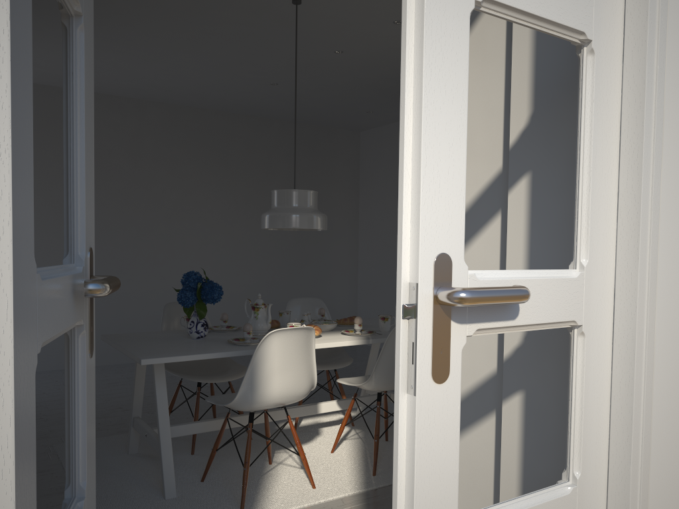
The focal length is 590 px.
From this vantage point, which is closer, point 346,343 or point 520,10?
point 520,10

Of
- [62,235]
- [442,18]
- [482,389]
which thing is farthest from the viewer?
[62,235]

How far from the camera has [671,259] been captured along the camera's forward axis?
1266 millimetres

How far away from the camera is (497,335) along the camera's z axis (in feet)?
5.43

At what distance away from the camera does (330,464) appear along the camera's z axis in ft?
10.1

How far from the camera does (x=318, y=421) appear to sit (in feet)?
12.6

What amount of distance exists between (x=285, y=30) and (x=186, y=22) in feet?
2.07

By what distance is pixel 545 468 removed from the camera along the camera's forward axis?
1464 mm

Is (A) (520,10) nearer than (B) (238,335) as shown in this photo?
Yes

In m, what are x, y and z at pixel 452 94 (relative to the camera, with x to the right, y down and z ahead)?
(0.19, -0.26, 0.98)

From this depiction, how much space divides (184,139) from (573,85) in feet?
16.8

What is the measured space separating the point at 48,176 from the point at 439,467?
17.3ft

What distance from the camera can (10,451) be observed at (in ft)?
1.93

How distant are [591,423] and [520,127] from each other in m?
0.76

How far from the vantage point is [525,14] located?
1.08 meters

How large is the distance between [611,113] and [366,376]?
93.9 inches

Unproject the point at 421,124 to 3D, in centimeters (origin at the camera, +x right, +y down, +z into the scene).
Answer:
(13, -21, 95)

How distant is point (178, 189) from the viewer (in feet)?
19.6

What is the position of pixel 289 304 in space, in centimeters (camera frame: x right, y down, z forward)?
(-35, 35, 406)

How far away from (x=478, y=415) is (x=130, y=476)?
195cm

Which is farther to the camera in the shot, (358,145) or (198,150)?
(358,145)

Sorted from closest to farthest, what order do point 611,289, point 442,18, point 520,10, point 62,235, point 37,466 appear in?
point 442,18
point 520,10
point 611,289
point 37,466
point 62,235

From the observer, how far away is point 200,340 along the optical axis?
3.00 m
